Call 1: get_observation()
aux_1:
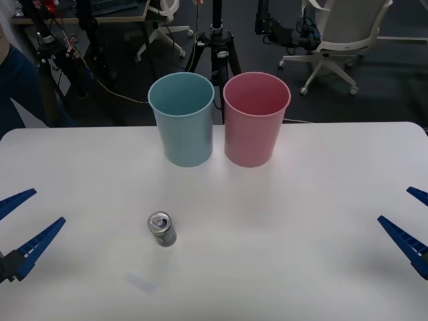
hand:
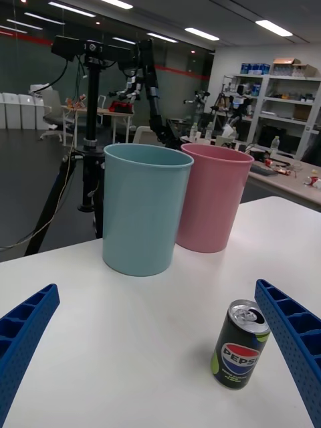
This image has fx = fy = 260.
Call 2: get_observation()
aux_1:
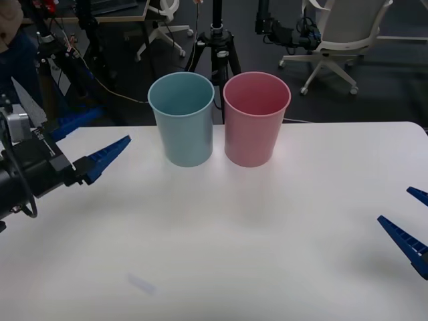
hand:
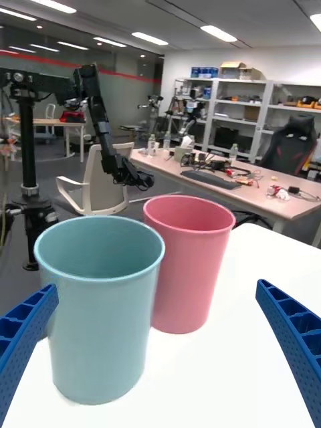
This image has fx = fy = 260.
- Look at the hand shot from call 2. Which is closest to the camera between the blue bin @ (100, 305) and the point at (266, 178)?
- The blue bin @ (100, 305)
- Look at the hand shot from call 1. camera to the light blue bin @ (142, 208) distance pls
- Approximately 17.3in
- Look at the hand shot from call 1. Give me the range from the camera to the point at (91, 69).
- Approximately 30.2in
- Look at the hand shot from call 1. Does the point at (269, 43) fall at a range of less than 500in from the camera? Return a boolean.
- True
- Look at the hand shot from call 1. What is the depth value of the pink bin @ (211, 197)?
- Approximately 21.8in
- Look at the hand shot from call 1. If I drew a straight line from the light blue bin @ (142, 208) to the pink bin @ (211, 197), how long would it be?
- Approximately 7.1in
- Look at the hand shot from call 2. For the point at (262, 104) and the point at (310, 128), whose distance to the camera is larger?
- The point at (262, 104)
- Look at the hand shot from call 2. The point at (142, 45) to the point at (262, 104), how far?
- Approximately 145.6in
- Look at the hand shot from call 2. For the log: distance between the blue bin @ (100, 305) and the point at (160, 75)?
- Approximately 356.7in
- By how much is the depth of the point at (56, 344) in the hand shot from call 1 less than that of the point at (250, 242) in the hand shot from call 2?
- 20.3in
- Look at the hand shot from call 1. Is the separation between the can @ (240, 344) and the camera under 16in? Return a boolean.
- True
